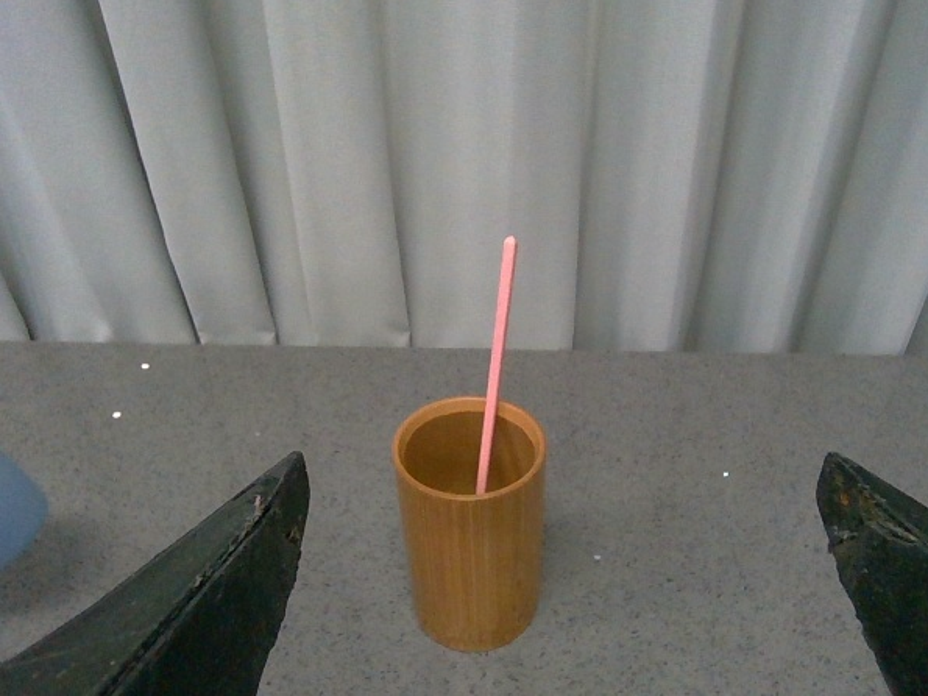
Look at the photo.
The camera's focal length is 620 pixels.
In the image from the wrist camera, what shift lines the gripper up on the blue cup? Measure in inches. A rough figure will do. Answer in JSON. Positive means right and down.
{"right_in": -12, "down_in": 9}
